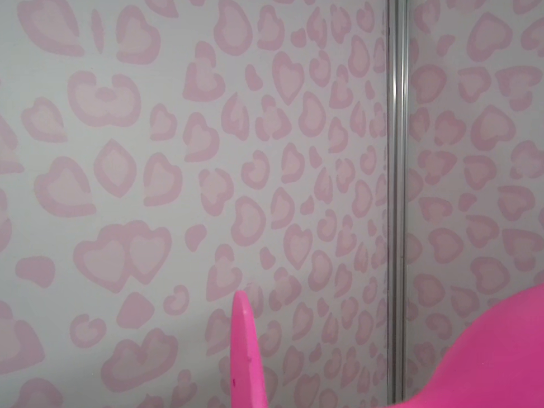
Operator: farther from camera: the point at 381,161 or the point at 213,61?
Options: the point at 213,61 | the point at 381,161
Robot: the point at 381,161
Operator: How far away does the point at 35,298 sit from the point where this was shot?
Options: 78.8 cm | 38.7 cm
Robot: 38.7 cm
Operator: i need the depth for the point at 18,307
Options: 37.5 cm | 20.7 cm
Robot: 37.5 cm
